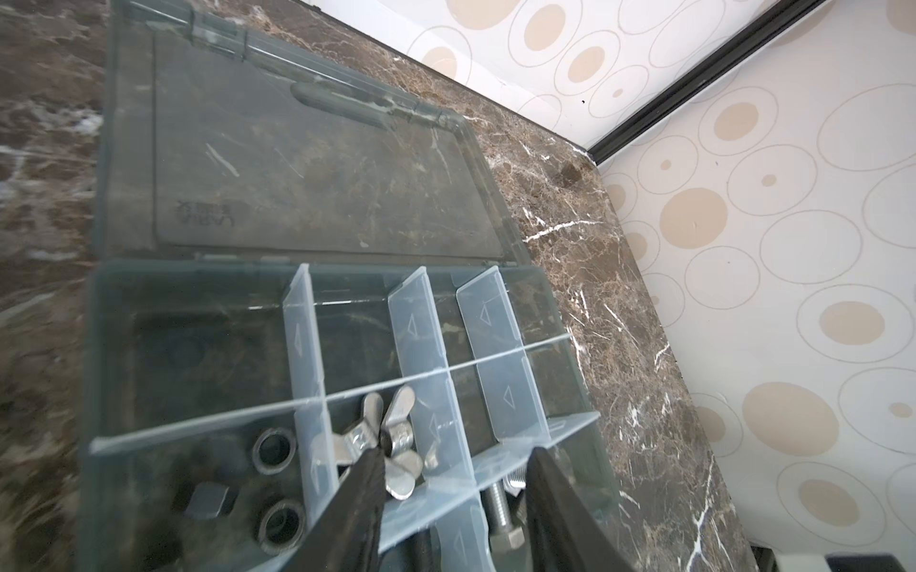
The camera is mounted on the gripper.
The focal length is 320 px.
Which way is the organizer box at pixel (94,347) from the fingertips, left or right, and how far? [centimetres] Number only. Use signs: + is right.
-13
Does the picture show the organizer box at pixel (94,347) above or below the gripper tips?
above
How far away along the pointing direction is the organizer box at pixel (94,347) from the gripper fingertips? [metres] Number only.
0.04
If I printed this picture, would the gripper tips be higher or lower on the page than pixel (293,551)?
higher
